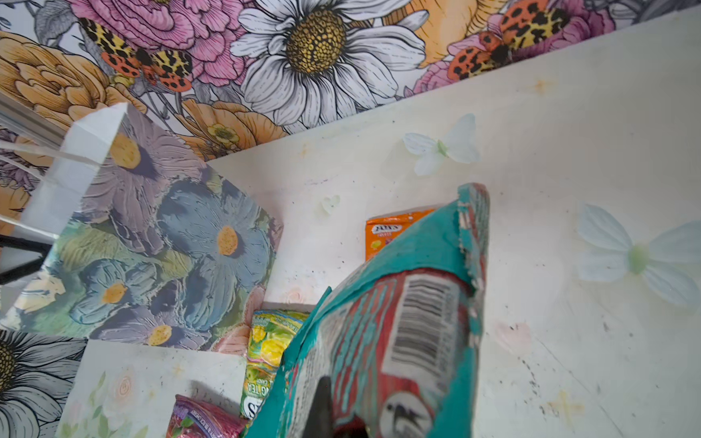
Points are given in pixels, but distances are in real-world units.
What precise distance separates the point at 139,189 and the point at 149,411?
39.3cm

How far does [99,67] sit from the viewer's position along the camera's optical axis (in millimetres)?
446

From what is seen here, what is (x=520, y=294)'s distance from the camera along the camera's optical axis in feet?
1.00

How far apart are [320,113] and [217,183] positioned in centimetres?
27.3

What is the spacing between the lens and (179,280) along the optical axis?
0.918ft

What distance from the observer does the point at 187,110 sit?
525 mm

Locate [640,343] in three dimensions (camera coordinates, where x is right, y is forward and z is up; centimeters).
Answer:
(26.6, 25.9, -10.7)

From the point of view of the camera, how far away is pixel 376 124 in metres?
0.48

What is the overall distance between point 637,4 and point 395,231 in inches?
16.31

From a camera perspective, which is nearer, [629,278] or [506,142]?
[629,278]

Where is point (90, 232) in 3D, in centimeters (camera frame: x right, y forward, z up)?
(-21.5, 20.8, -1.0)

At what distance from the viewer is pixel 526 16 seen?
1.308ft

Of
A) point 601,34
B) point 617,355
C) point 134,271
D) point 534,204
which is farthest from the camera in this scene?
point 601,34

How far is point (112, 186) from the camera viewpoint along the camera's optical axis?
0.732 feet

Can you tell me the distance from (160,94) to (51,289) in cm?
42.2

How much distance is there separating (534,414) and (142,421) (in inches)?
22.11

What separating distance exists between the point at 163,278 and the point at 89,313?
0.06 m

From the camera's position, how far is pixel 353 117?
512 millimetres

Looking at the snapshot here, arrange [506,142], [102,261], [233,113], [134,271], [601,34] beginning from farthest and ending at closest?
[233,113] > [601,34] > [506,142] > [134,271] > [102,261]

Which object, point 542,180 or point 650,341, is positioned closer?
point 650,341

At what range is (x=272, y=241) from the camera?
17.01 inches

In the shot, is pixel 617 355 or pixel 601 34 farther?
pixel 601 34

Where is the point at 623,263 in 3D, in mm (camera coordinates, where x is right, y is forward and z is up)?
(275, 288, -42)
